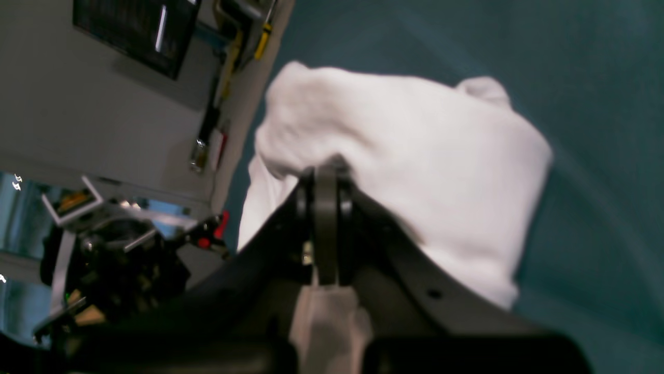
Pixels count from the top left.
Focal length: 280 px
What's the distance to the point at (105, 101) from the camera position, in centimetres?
113.4
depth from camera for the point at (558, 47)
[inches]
5.2
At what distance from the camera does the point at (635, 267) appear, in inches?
3.6
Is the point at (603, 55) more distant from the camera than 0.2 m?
No.
